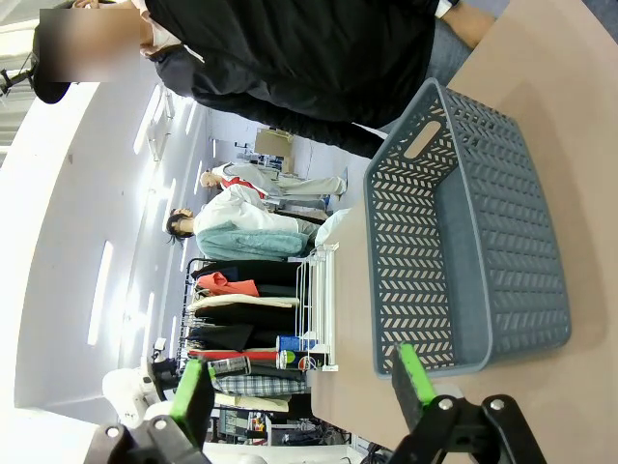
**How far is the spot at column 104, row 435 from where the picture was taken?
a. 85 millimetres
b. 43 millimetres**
a

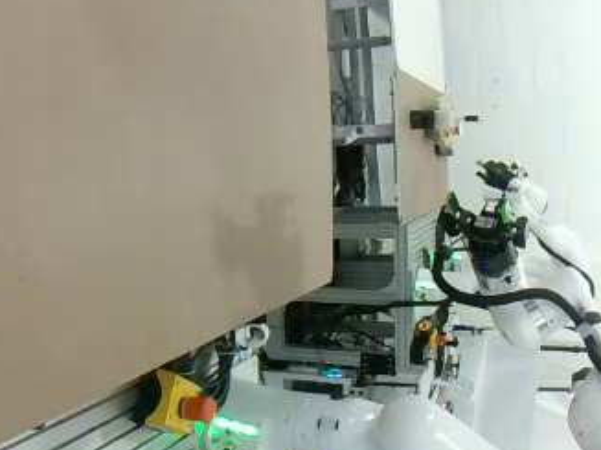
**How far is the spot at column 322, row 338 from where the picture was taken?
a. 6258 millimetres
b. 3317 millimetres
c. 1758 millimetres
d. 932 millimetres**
b

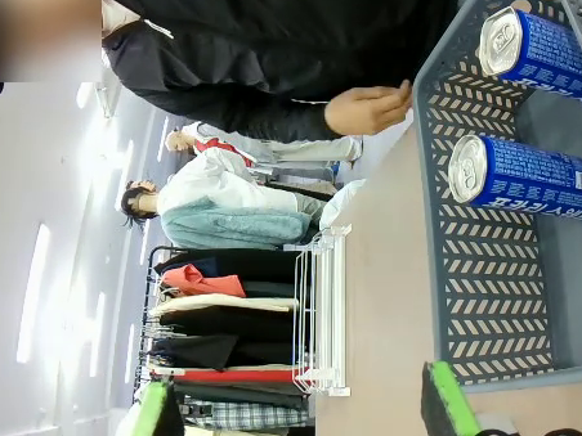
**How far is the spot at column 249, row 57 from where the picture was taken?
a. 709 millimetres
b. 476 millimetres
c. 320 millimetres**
a

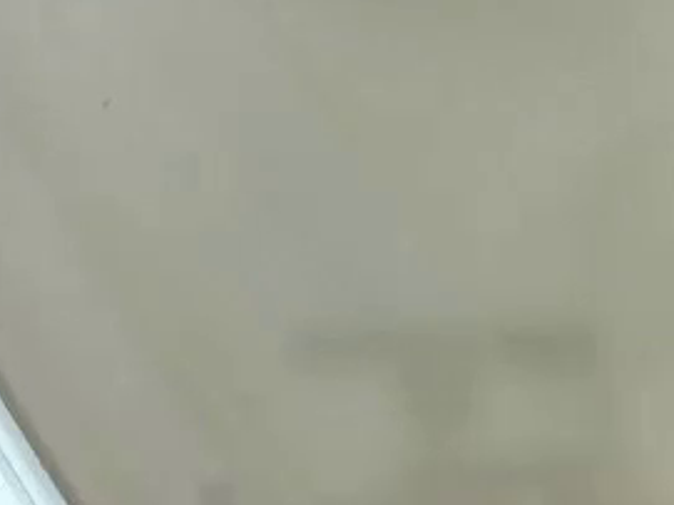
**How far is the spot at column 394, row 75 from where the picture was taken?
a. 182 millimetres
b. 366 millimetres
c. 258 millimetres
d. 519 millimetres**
c

